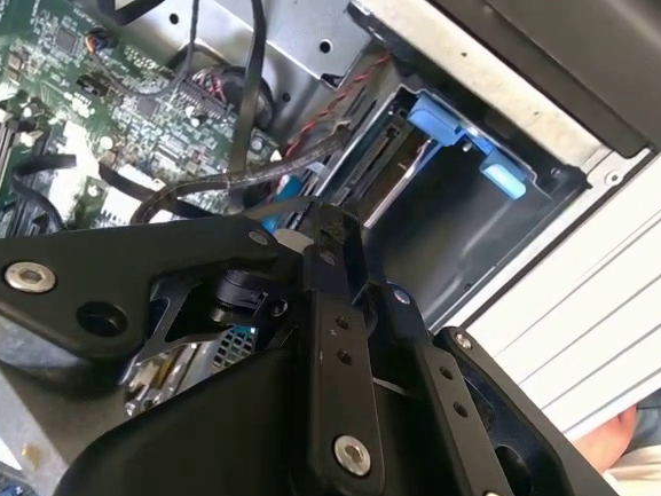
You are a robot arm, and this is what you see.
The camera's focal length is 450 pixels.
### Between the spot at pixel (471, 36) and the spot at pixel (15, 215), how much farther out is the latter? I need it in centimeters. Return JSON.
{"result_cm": 20}

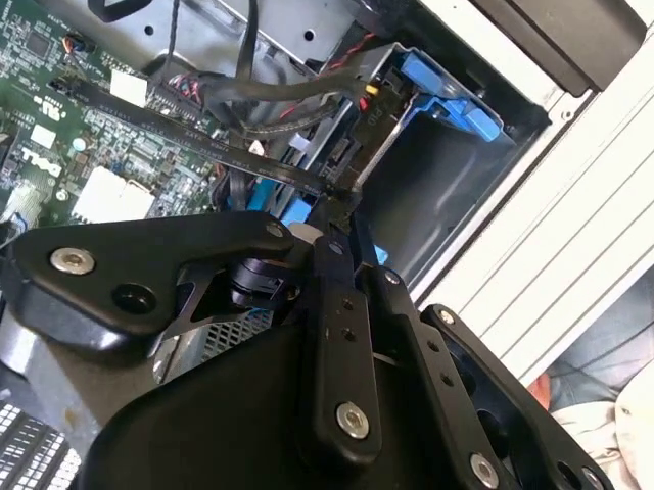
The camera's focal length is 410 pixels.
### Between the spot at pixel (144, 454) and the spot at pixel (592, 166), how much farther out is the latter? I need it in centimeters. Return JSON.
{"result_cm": 30}

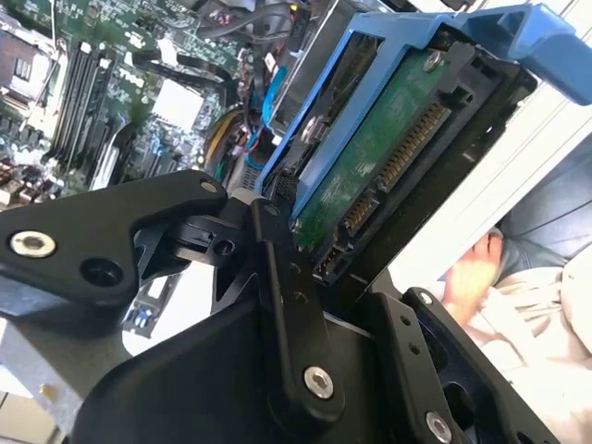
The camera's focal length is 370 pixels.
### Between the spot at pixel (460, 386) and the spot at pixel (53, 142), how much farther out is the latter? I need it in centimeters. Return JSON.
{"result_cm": 32}

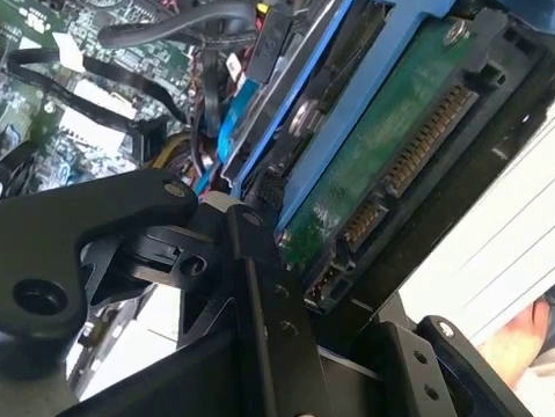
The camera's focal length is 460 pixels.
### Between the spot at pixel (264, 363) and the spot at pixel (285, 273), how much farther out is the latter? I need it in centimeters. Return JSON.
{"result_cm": 3}

